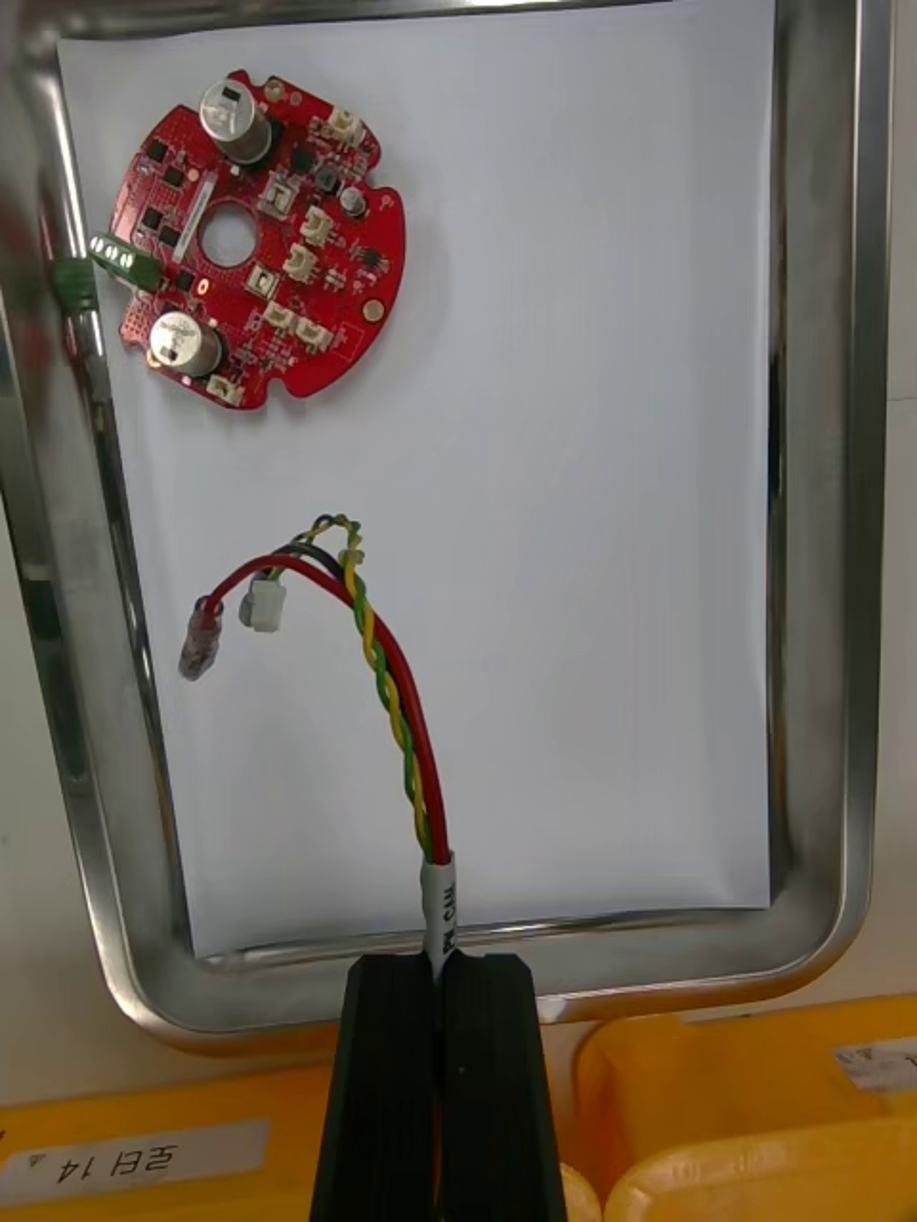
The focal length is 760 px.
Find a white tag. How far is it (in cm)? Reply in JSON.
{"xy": [56, 1173], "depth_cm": 25.4}
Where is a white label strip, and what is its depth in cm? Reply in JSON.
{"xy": [209, 184], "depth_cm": 22.1}
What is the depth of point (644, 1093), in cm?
26.1
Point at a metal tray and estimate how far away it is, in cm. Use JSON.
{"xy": [65, 499], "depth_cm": 22.2}
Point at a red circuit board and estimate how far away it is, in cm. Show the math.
Position in the image: (358, 273)
Edges: (127, 175), (388, 315)
Size in the image = √((388 − 127)² + (315 − 175)²) = 296 px
Actual size ≈ 9.0 cm
Distance from the camera = focal length × actual size / size in the image = 760 × 9.0 / 296 = 23.1 cm
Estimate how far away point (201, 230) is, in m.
0.226
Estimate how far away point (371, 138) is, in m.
0.214
